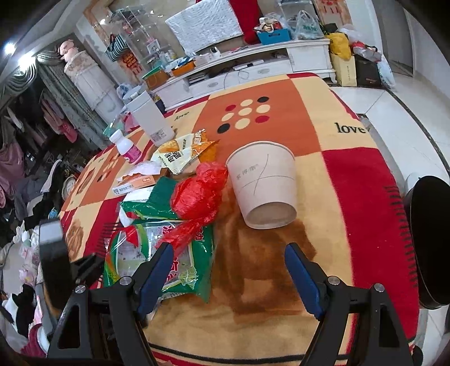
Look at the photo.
Which way in the image, up or down, should the robot move the brown stain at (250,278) to put it at the beige paper cup?
(A) down (B) up
(B)

Is the beige paper cup too wide for fingers limited to a 4 centimetres opening?
(A) Yes (B) No
(A)

